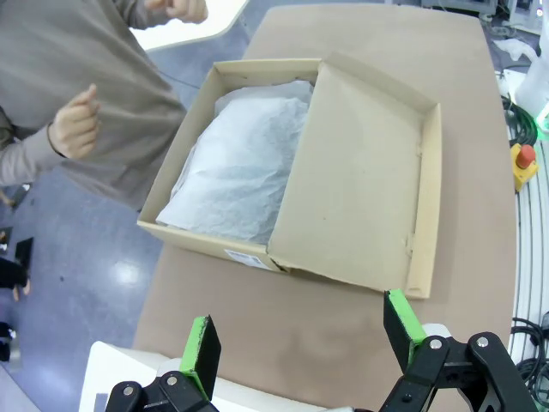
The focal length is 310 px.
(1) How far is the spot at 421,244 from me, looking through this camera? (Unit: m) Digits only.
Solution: 0.419
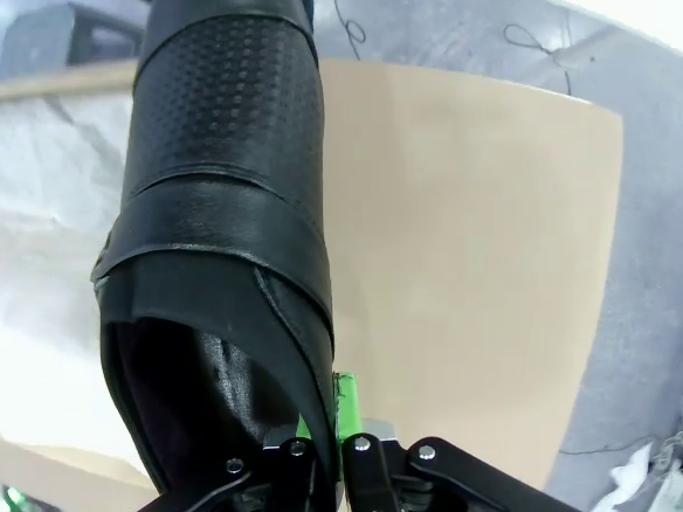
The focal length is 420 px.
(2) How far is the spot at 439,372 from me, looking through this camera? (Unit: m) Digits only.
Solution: 0.405
